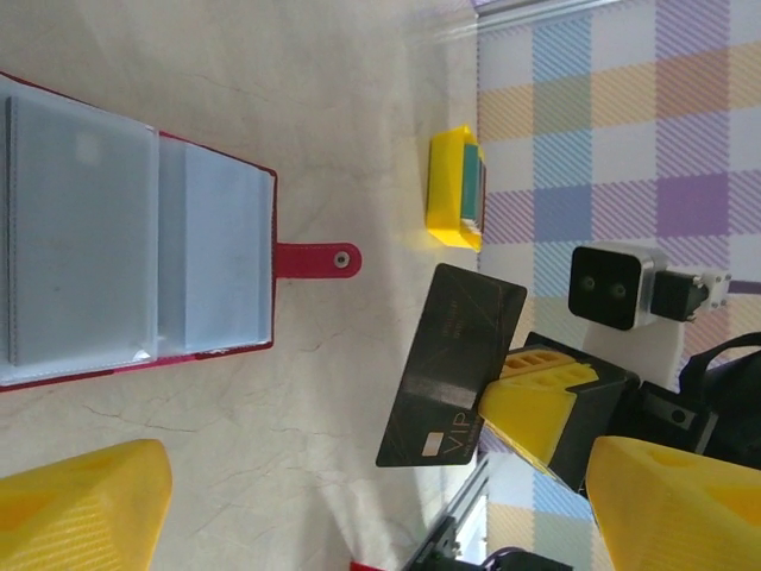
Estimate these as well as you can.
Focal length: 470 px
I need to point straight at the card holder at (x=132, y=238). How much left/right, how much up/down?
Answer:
Left: 9.6 cm and up: 0.9 cm.
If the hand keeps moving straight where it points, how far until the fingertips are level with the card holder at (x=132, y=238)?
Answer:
Approximately 10.5 cm.
